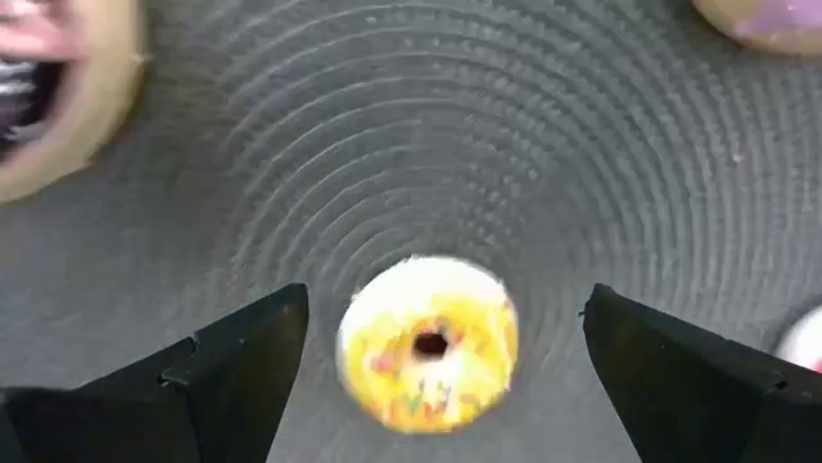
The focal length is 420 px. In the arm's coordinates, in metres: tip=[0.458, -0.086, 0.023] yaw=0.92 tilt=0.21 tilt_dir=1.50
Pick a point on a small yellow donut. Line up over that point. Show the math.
Small yellow donut: pixel (427, 344)
Spot straight below the gripper: (452, 307)
Gap right in the picture: about -0.009 m
Gap up in the picture: about -0.004 m
Picture right, in the arm's axes = (cos(yaw), sin(yaw)) = (cos(0.92), sin(0.92)) = (0.606, 0.796)
Picture up, in the arm's axes = (-sin(yaw), cos(yaw)) = (-0.796, 0.606)
Move = gap right * picture right + gap up * picture up = -0.009 * (0.606, 0.796) + (-0.004) * (-0.796, 0.606) = (-0.002, -0.010) m
Target = tip + move = (0.458, -0.086) + (-0.002, -0.010) = (0.456, -0.096) m
Distance to move = sqrt((-0.002)^2 + (-0.010)^2) = 0.010 m
Lined up before the move (within 0.02 m)? 0.010 < 0.02, so yes
